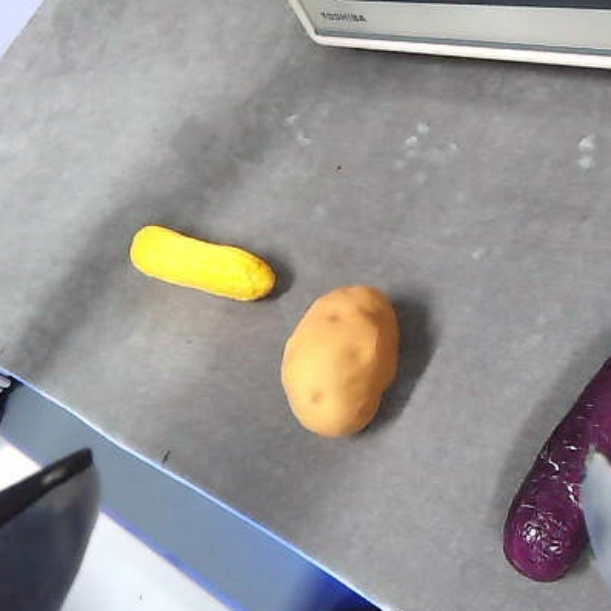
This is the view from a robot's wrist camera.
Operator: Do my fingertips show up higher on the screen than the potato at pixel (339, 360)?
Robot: no
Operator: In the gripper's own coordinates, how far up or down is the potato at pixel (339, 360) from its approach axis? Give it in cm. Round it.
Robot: 8 cm down
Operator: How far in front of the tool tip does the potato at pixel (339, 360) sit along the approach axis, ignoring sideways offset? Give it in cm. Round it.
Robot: 24 cm
